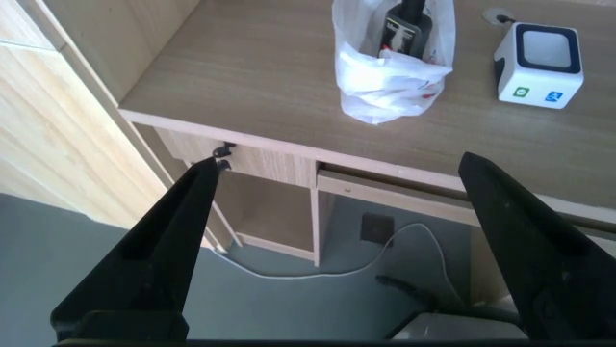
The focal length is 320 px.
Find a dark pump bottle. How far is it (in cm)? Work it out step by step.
Position in the image: (407, 29)
Edges: (385, 22), (431, 31)
Apparent size = √((431 - 385)² + (31 - 22)²) = 47 px
Real size ≈ 6.0 cm
Distance = focal length · real size / apparent size = 320 · 6.0 / 47 = 40.9 cm
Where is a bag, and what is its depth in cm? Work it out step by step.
Position in the image: (390, 85)
Edges: (335, 62), (452, 62)
Apparent size = 452 - 335 = 117 px
Real size ≈ 15.4 cm
Distance = focal length · real size / apparent size = 320 · 15.4 / 117 = 42.1 cm
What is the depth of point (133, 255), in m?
0.083
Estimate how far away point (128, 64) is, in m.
0.458
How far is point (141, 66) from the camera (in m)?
0.483
